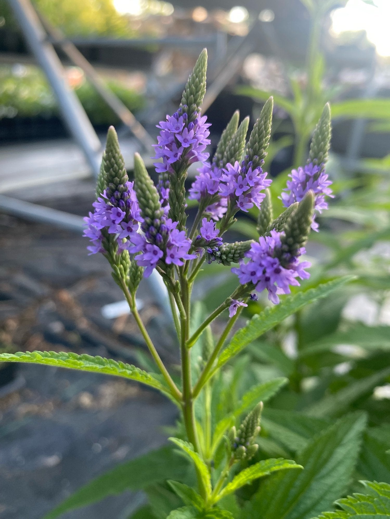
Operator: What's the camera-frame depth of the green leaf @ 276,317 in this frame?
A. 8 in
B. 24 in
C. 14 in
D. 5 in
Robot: A
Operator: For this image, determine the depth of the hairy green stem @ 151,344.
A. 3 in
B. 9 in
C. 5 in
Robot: B
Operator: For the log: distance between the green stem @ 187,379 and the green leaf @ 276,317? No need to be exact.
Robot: 2 in
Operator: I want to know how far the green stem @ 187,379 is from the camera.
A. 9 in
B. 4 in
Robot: A
